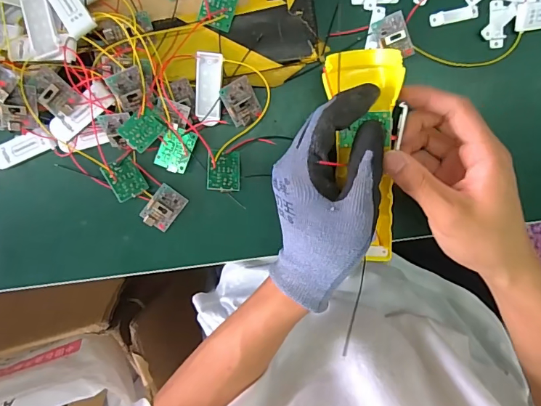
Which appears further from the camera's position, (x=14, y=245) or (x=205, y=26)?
(x=14, y=245)

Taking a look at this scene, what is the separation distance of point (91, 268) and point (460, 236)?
301 millimetres

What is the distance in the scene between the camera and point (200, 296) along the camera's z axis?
1.774 ft

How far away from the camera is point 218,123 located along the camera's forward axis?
335mm

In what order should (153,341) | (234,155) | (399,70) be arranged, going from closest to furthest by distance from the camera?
1. (399,70)
2. (234,155)
3. (153,341)

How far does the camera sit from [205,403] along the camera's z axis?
33.2cm

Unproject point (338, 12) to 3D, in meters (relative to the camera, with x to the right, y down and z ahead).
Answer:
(0.055, -0.154, 0.323)

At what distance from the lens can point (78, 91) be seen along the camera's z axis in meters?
0.304

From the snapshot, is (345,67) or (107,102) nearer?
(345,67)

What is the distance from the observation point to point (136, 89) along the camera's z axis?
302 millimetres

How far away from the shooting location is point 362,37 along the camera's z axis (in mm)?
326

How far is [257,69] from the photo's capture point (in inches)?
12.55

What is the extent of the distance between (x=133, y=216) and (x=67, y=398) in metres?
0.429

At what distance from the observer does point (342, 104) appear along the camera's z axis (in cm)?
26.7

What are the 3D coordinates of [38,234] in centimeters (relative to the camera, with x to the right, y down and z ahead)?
(-20.5, 2.7, 36.1)

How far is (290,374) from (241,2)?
0.318m

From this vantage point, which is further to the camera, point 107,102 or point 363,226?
point 107,102

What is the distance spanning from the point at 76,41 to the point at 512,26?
33.6 centimetres

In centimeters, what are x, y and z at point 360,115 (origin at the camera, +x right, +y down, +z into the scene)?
(6.1, -6.0, 27.7)

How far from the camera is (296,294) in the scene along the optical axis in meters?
0.305

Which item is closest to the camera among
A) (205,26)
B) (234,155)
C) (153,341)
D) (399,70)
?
(399,70)

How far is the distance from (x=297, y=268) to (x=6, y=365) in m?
0.713
